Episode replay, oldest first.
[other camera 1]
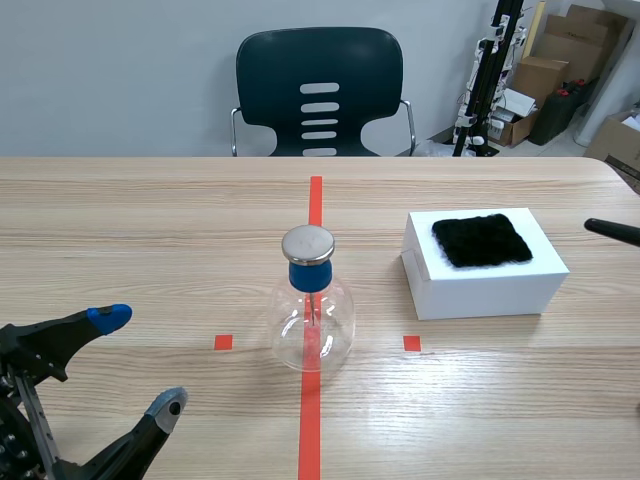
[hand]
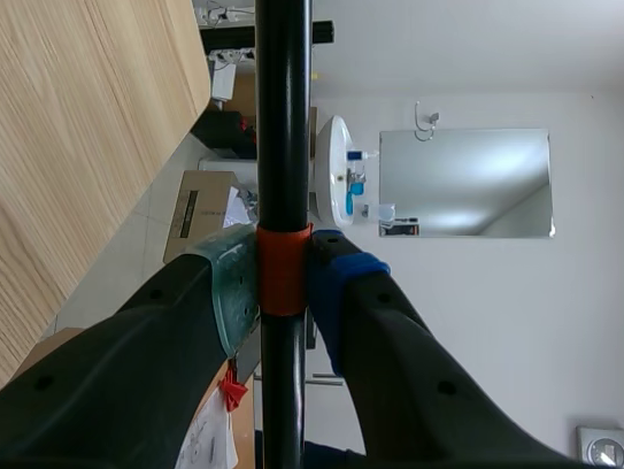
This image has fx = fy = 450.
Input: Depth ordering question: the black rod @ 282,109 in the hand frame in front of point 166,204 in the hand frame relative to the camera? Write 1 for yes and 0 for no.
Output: 1
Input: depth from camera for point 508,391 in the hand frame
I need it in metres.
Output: 2.2
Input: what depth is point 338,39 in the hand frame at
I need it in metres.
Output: 2.0
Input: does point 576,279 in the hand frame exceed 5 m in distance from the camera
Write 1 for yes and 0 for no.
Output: 0
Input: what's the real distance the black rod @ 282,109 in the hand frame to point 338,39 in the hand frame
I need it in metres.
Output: 2.1
